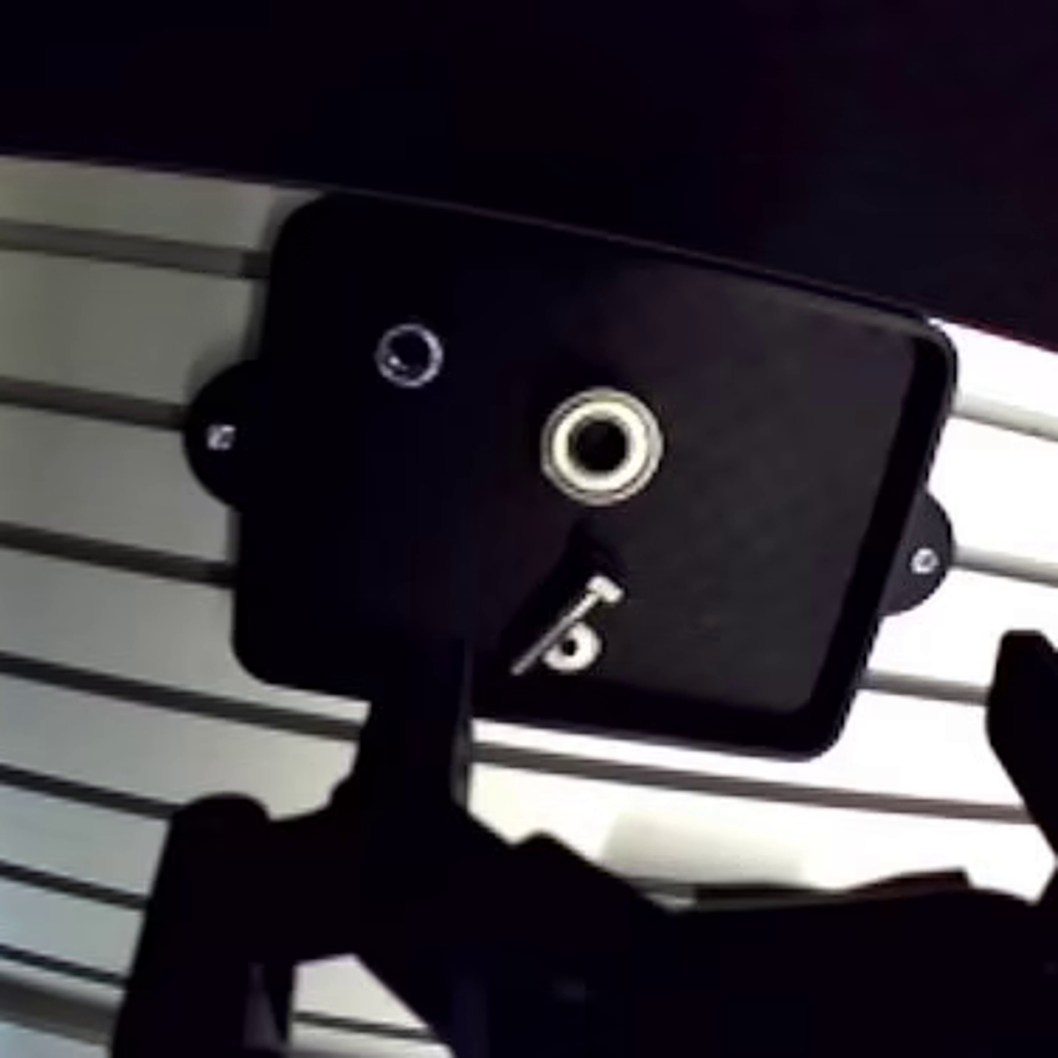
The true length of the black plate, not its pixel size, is 8.6 inches.
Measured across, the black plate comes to 6.0 inches.
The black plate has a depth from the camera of 12.9 inches.
